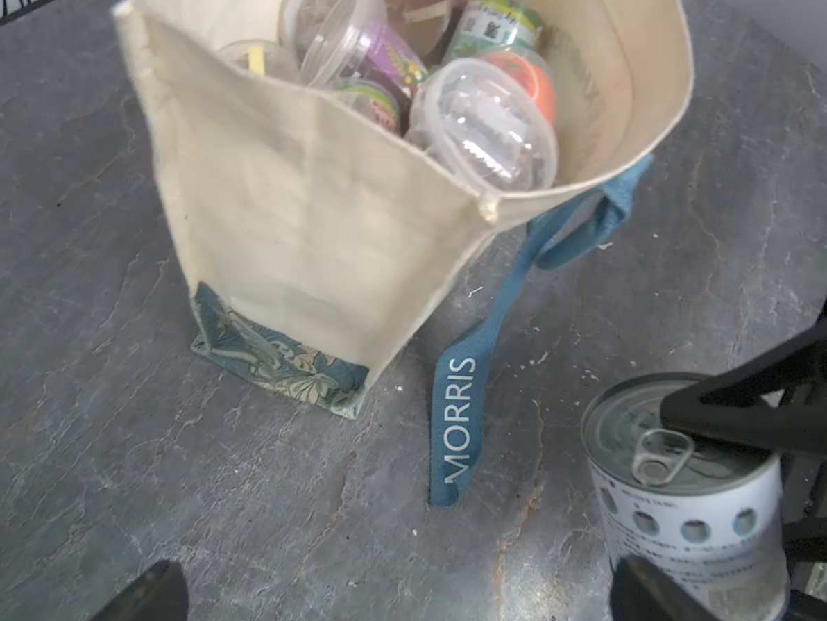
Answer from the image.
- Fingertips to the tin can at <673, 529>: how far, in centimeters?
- 13.9 cm.
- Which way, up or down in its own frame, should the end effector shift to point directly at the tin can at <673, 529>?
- Down.
